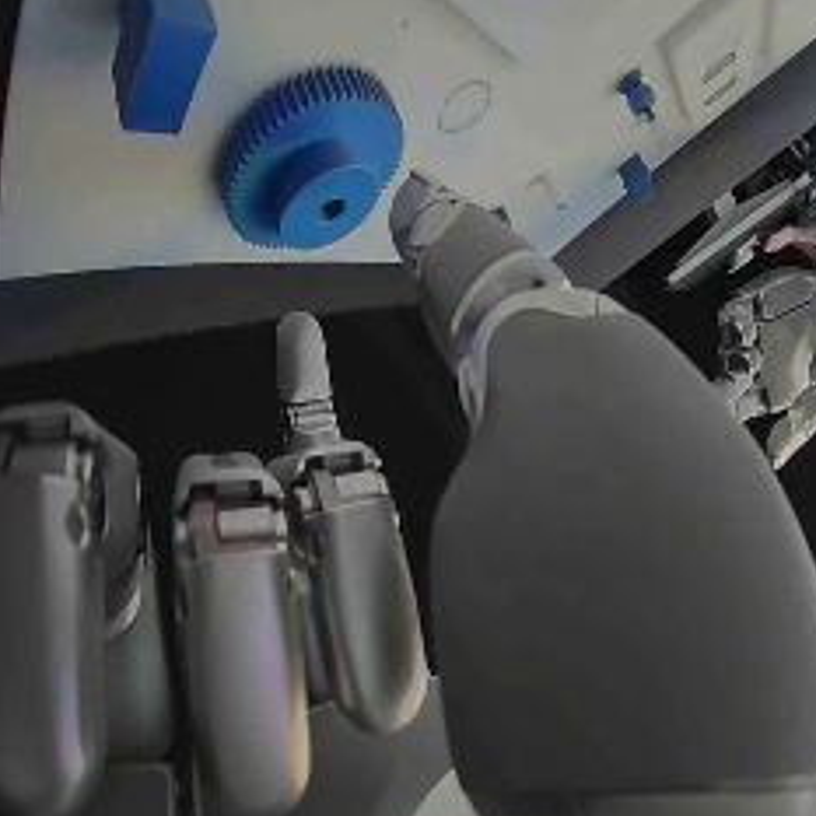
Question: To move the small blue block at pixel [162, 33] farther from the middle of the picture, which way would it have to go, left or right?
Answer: left

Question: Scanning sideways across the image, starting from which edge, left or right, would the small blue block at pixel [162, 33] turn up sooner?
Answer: left

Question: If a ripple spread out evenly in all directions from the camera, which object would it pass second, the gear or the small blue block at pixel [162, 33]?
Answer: the gear

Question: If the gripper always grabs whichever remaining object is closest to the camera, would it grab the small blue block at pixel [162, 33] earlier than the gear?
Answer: yes

